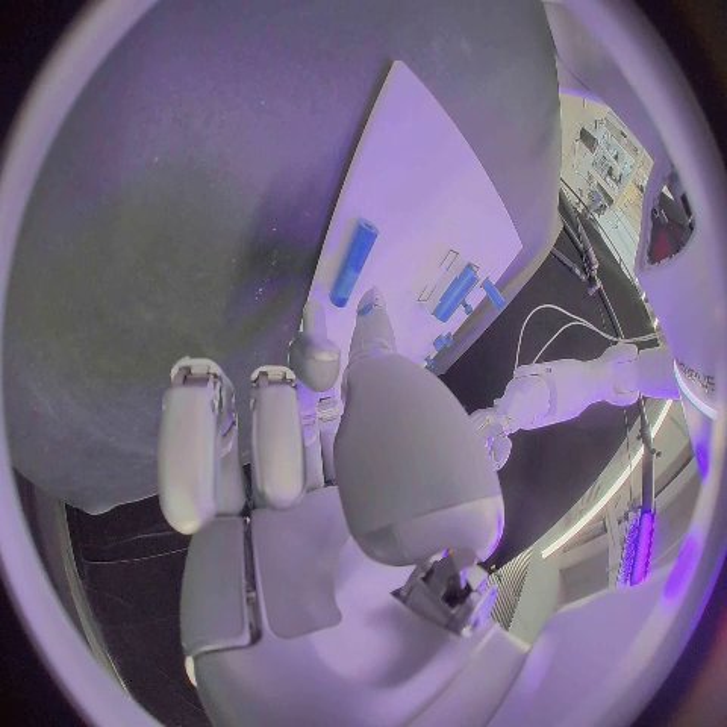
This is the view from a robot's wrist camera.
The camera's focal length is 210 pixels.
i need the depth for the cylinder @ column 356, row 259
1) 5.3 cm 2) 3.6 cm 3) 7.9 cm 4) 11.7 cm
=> 4)
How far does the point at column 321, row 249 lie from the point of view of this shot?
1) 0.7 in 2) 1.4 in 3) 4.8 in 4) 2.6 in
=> 3)
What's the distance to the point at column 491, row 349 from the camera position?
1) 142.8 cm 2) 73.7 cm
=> 2)
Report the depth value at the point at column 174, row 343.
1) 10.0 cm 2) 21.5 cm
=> 1)
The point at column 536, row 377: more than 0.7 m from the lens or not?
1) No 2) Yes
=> 1)
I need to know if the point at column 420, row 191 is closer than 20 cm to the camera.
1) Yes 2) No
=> 1)
